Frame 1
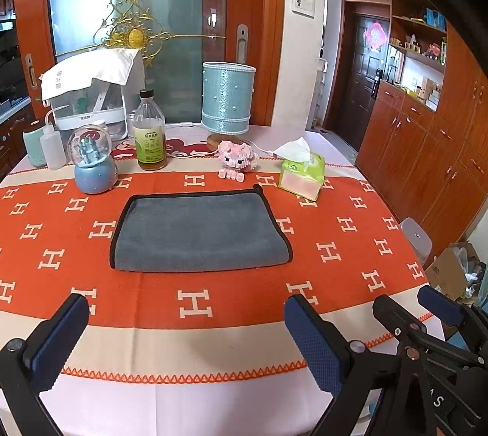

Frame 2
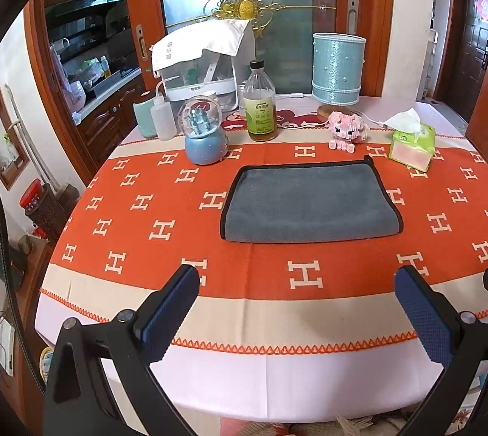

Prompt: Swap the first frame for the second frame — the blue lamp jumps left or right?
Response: right

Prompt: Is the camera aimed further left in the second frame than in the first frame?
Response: yes

